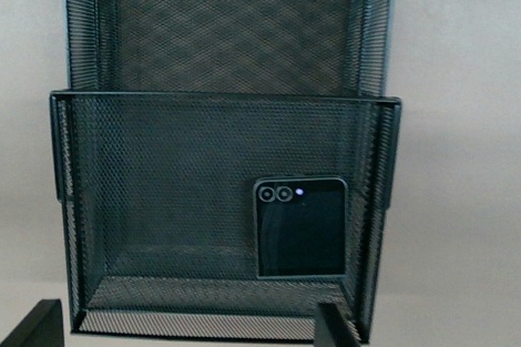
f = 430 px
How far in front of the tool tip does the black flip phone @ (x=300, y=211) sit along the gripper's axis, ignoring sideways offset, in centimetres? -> about 16.9 cm
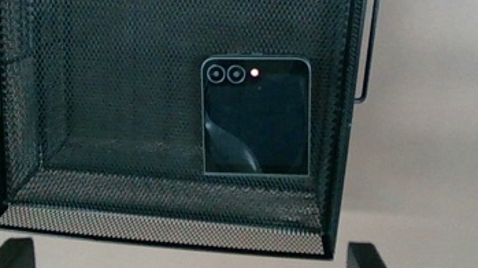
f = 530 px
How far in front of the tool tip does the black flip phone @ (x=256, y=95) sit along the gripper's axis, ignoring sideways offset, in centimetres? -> about 18.5 cm
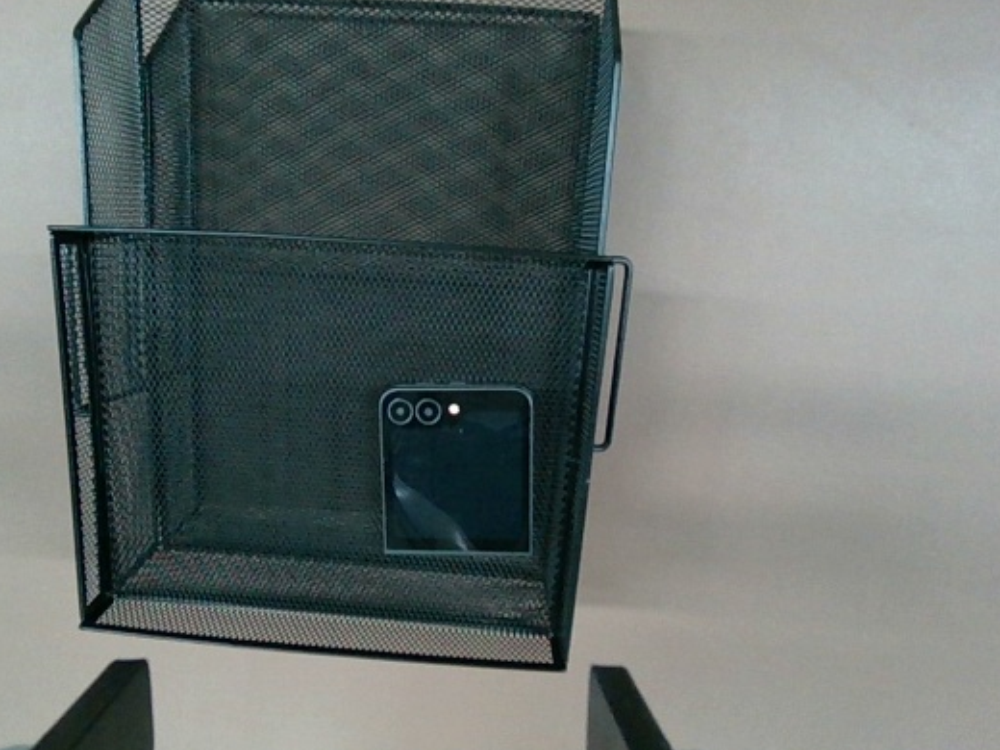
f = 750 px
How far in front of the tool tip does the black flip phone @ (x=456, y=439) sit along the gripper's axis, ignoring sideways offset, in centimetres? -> about 18.8 cm
